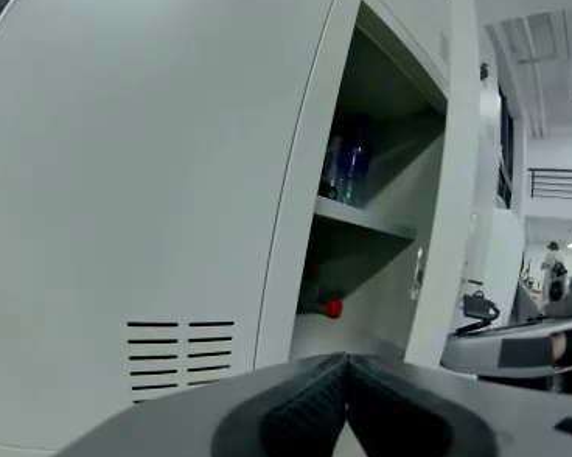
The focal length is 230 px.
Judging by eye, the spot at (x=353, y=47) is 26.6cm from the camera.
The real-world distance between the spot at (x=516, y=333) and the spot at (x=233, y=109) is approximately 23.2cm.
The spot at (x=516, y=333) is at a depth of 9.4cm.
Depth-wise, the spot at (x=369, y=306) exceeds the spot at (x=251, y=195) by 26.9cm.
The 3D distance between the spot at (x=251, y=195) and the spot at (x=136, y=139) comes to 7.4cm.
Looking at the spot at (x=390, y=104) and the spot at (x=136, y=139), what sits nearer the lens is the spot at (x=136, y=139).
Relative to the camera, the spot at (x=233, y=109) sits at a depth of 14.3cm.
